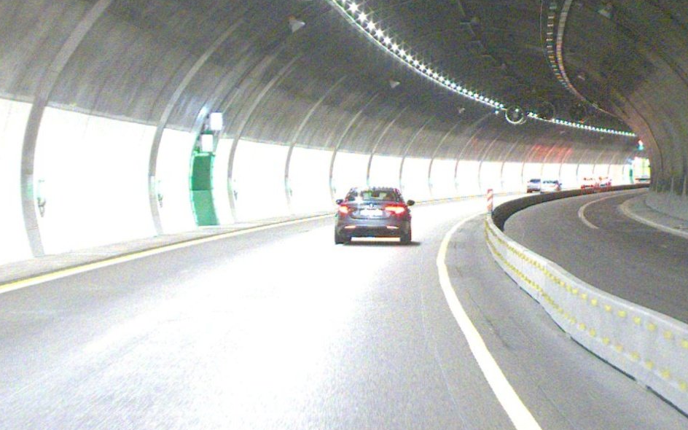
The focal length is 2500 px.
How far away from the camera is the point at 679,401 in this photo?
17.7m

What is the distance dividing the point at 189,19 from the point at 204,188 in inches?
723

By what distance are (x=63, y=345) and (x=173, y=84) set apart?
41.5 meters

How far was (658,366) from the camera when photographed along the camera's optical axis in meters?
19.2

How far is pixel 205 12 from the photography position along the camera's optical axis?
196 ft

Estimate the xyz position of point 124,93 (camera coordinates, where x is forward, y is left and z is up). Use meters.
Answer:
(56.97, 5.00, 2.75)

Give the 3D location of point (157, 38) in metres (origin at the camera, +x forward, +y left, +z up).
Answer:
(56.55, 4.23, 3.98)

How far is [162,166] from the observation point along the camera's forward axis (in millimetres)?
66865

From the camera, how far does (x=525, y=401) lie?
17572 millimetres

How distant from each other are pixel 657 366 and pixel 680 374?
1.49m

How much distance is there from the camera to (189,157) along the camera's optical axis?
72789 mm

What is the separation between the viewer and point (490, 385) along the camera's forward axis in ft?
62.5

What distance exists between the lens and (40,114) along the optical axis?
4759 cm

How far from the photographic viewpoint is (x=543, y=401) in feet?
57.1

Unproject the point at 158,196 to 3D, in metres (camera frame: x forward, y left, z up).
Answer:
(66.30, 4.92, 0.50)
